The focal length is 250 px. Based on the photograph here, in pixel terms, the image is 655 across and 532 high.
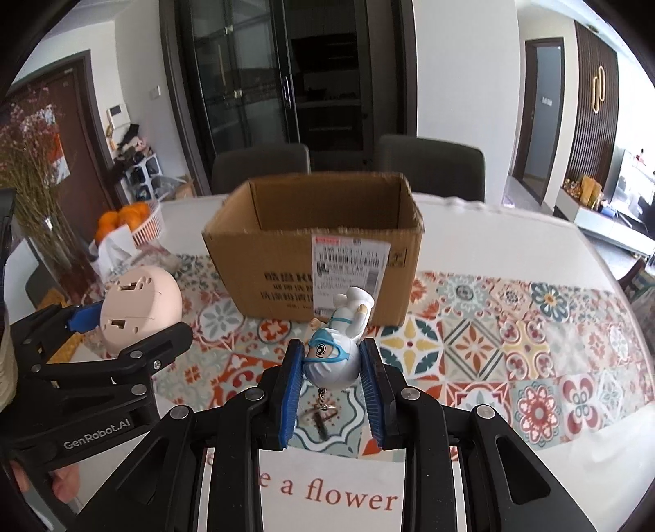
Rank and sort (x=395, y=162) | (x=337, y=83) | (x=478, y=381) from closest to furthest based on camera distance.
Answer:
1. (x=478, y=381)
2. (x=395, y=162)
3. (x=337, y=83)

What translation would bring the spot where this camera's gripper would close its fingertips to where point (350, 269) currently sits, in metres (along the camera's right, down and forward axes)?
(0.019, -0.049, 0.131)

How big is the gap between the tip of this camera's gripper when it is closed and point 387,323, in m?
0.207

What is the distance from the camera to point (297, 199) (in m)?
0.366

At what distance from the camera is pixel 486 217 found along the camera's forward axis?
51.4 cm

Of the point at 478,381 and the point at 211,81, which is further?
the point at 211,81

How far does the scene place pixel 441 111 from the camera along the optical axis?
1.024 metres

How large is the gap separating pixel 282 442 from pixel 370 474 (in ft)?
0.673

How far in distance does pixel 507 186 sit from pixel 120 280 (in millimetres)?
3466

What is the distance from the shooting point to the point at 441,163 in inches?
26.87

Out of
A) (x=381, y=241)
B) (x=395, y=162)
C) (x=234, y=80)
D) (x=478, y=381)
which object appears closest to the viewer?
(x=381, y=241)

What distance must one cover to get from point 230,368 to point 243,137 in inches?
65.59

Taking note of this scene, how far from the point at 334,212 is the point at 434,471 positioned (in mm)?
363

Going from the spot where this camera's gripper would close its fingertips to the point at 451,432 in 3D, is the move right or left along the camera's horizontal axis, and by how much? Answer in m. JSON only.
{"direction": "right", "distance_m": 0.037}

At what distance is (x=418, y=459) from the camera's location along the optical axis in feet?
0.160

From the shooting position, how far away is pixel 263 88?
1.179 metres

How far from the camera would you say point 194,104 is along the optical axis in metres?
1.255

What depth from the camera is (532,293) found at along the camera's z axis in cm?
34.0

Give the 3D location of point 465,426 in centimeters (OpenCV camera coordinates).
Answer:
(4.3, 4.6, 6.3)

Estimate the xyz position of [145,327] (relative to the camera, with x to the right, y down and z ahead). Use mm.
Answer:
(-104, 25, 112)

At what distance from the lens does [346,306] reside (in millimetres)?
122

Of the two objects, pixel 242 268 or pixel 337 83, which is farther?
pixel 337 83

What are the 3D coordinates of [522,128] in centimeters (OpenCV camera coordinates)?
(254.3, -204.6, 215.0)

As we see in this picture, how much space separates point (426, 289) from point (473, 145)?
125.9cm

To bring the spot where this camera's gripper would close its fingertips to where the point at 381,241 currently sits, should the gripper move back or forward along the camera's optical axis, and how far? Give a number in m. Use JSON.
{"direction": "forward", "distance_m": 0.099}

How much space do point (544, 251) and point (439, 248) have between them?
0.278 metres

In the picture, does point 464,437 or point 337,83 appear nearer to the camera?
point 464,437
